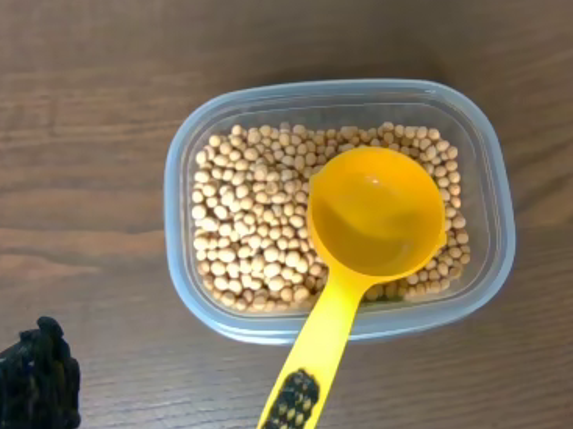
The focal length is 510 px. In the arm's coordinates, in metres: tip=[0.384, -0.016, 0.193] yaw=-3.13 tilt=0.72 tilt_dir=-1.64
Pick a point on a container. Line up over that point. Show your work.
Container: pixel (364, 103)
Spot straight below the gripper: (288, 339)
Offset right in the image ~ 0.035 m
Offset up in the image ~ 0.115 m
Image right, in the arm's axes = (cos(yaw), sin(yaw)) = (cos(-3.13), sin(-3.13)) = (-1.000, -0.012)
Image up, in the arm's axes = (-sin(yaw), cos(yaw)) = (0.012, -1.000)
Move = offset right * image right + offset up * image up = 0.035 * (-1.000, -0.012) + 0.115 * (0.012, -1.000) = (-0.034, -0.115) m
Goal = tip + move = (0.384, -0.016) + (-0.034, -0.115) = (0.350, -0.131) m
Distance to move = sqrt((-0.034)**2 + (-0.115)**2) = 0.120 m
Lined up to begin with (within 0.02 m)? 0.120 >= 0.02, so no
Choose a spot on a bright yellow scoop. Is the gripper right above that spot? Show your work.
Bright yellow scoop: pixel (373, 206)
Spot straight below the gripper: (288, 339)
Offset right in the image ~ 0.041 m
Offset up in the image ~ 0.063 m
Image right, in the arm's axes = (cos(yaw), sin(yaw)) = (cos(-3.13), sin(-3.13)) = (-1.000, -0.012)
Image up, in the arm's axes = (-sin(yaw), cos(yaw)) = (0.012, -1.000)
Move = offset right * image right + offset up * image up = 0.041 * (-1.000, -0.012) + 0.063 * (0.012, -1.000) = (-0.040, -0.063) m
Goal = tip + move = (0.384, -0.016) + (-0.040, -0.063) = (0.344, -0.079) m
Distance to move = sqrt((-0.040)**2 + (-0.063)**2) = 0.075 m
Lined up (within 0.02 m)? 0.075 >= 0.02, so no
